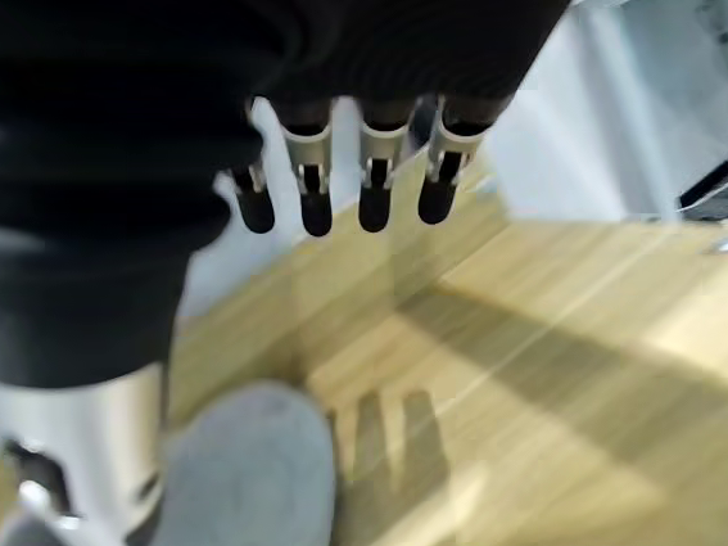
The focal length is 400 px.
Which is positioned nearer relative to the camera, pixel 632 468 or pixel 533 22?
pixel 533 22

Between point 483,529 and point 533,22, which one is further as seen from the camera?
point 483,529

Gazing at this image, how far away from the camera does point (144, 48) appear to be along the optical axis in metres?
0.04

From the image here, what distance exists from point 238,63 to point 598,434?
0.468ft

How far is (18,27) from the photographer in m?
0.04

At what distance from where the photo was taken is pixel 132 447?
0.229ft

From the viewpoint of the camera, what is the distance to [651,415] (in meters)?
0.12

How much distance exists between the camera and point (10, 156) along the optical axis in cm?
4.2

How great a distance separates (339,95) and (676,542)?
12.5 centimetres

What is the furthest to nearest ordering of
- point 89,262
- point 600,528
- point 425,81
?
point 600,528
point 425,81
point 89,262

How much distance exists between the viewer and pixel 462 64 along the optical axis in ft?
0.23

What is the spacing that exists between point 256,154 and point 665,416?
137 mm

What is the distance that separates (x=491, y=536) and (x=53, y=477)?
0.12m

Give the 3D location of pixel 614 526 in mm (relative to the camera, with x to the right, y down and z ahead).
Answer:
(65, 66, 104)

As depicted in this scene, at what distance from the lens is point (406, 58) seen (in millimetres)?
66

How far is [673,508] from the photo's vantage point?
0.10 meters

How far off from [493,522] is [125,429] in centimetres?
11.1

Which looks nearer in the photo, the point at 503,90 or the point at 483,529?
the point at 503,90

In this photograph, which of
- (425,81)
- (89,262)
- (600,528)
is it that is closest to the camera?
(89,262)

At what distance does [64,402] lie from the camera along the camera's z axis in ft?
0.19

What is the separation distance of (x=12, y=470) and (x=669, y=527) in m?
0.38

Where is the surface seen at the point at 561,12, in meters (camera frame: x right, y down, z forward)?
(0.030, -0.040, 0.065)

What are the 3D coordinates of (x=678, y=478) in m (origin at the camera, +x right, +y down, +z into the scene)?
(0.083, 0.054, 0.106)
